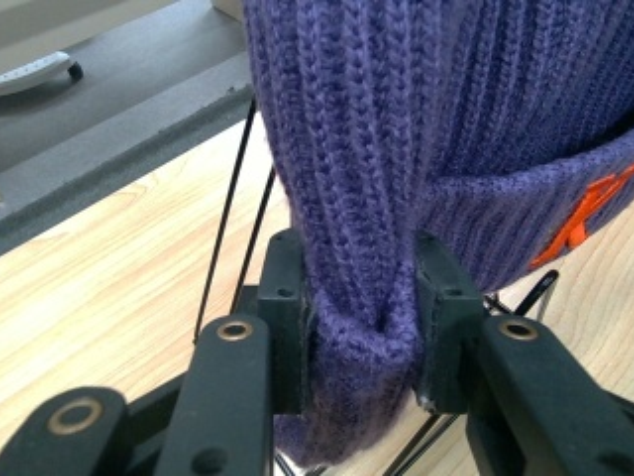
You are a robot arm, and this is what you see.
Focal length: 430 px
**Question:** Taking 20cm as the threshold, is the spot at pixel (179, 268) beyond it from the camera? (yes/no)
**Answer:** Yes.

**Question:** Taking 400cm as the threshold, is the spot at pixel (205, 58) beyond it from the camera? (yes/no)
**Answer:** No.

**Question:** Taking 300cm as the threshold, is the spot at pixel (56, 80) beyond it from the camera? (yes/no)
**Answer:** No.

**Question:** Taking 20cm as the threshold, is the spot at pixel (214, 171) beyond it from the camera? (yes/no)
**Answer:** Yes.

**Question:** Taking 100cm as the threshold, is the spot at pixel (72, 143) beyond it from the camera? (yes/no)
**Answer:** Yes.

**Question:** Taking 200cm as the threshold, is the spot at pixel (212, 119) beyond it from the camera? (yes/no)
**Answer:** No.

